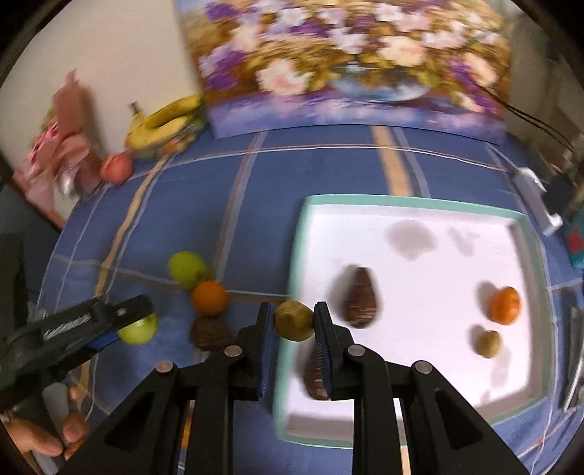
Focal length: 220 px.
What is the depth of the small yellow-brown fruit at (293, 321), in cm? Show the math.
Physical size ≈ 2.4 cm
Edges: (292, 299), (294, 341)
Size in pixels = √((294 - 292)² + (341 - 299)²) = 42 px
Depth = focal length × physical size / size in pixels = 220 × 2.4 / 42 = 12.6 cm
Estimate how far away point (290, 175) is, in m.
0.29
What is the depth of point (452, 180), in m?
0.24
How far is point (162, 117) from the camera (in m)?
0.35
